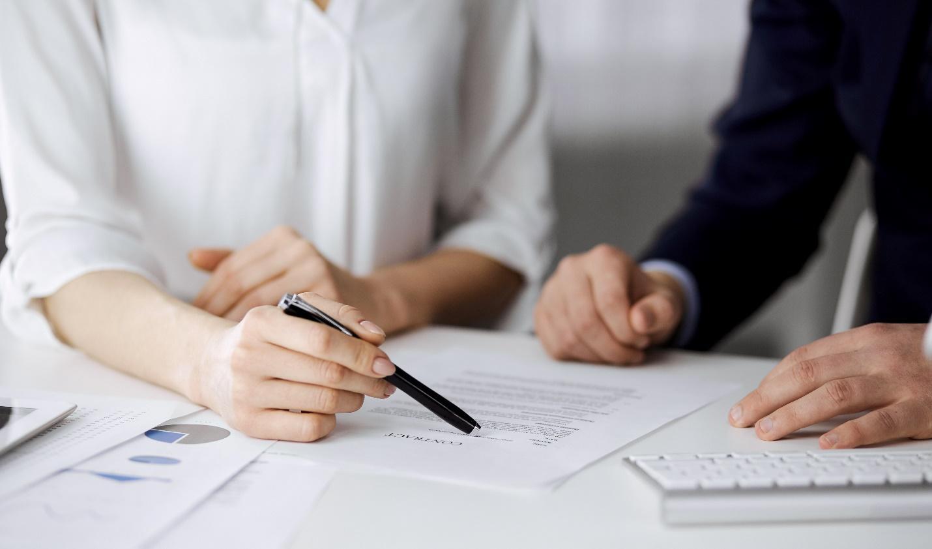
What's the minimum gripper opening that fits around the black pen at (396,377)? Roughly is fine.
1 centimetre

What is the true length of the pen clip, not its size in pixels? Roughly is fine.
4 centimetres

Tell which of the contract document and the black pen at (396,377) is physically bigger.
The contract document

